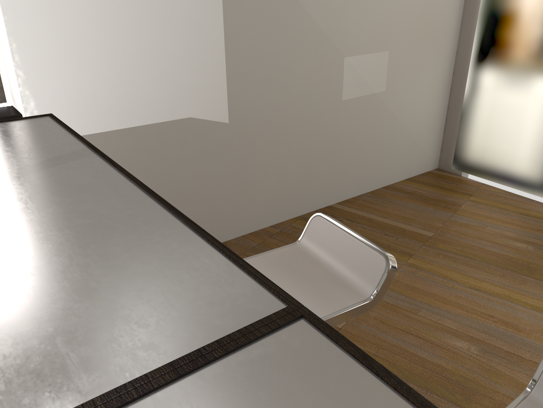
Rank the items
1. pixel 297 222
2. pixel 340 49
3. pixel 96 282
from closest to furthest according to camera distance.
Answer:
pixel 96 282 < pixel 340 49 < pixel 297 222

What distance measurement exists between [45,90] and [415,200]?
9.16ft

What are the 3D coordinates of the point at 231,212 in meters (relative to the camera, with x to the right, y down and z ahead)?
(-0.26, 0.05, 3.14)

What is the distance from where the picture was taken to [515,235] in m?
3.27

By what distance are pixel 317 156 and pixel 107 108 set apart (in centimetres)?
158

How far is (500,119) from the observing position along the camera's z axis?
385 cm

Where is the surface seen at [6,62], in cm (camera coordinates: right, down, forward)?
(-125, -66, 222)

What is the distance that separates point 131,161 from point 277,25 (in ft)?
3.94

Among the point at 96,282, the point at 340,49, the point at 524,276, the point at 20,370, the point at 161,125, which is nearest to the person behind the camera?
the point at 20,370

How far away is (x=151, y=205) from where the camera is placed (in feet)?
3.43

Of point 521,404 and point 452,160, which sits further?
point 452,160

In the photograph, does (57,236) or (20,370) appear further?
(57,236)

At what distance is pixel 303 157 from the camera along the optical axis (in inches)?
132

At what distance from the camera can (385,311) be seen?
251 centimetres

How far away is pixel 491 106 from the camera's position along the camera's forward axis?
153 inches

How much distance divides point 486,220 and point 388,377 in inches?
128

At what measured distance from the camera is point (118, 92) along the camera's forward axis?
2.42 metres

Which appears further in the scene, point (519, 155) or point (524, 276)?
point (519, 155)

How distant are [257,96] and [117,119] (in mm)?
897

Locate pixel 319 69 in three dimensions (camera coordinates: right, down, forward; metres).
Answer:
(0.32, -0.91, 3.17)

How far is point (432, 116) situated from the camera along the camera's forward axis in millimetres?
4148

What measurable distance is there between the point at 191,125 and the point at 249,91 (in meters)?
0.44

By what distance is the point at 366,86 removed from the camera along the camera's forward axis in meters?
3.51
